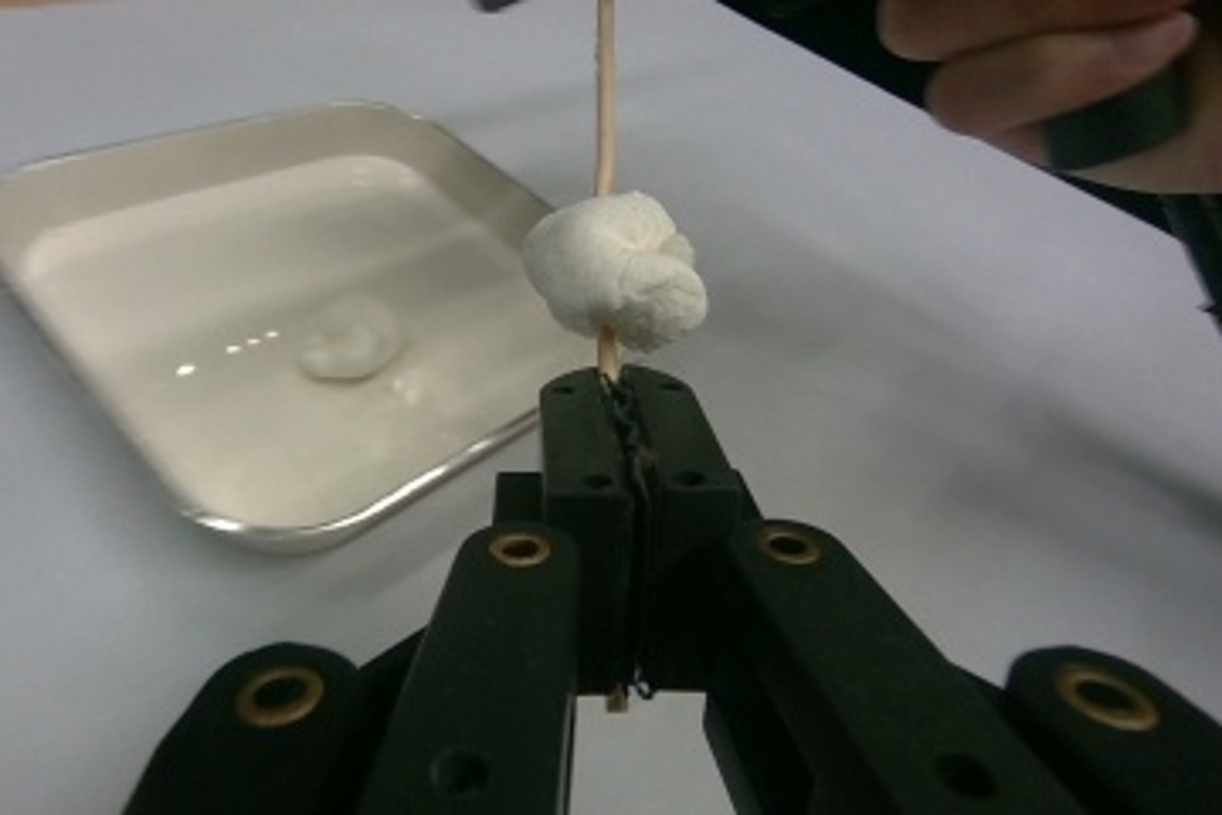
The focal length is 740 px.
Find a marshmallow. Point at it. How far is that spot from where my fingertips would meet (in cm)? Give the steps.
Where the fingertips would meet: at (602, 457), depth ≈ 11.4 cm
Marshmallow: at (605, 246), depth ≈ 11.3 cm
Forward = object depth - fingertip depth = 11.3 - 11.4 = -0.1 cm
Right of the fingertips ≈ 0.1 cm
Down from the fingertips ≈ -3.2 cm
Distance = sqrt(forward^2 + right^2 + down^2) = sqrt((-0.1)^2 + 0.1^2 + (-3.2)^2) = 3.2 cm
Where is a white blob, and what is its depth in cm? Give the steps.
Pixel: (351, 337)
Edge pixels: (300, 337), (402, 337)
Span in pixels = 402 - 300 = 102 px
True span ≈ 2.8 cm
Depth = focal length * true span / span in pixels = 740 * 2.8 / 102 = 20.3 cm
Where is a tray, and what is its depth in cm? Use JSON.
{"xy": [188, 249], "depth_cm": 22.1}
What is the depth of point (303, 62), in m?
0.32
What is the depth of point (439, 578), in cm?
16.8
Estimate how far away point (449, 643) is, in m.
0.06
